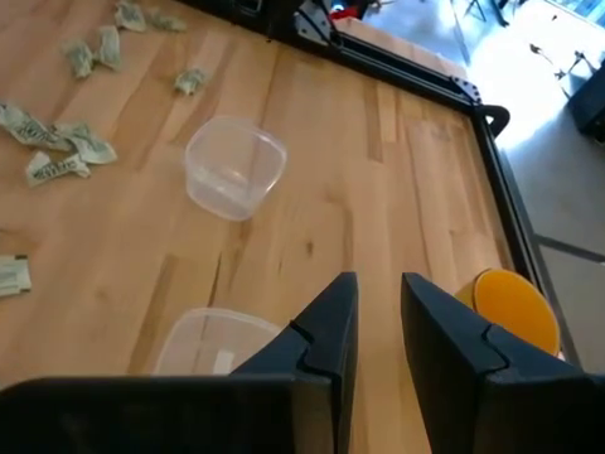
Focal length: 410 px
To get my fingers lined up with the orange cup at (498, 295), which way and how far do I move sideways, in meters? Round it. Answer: right by 0.12 m
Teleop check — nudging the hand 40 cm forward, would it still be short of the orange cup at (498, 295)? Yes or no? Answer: no
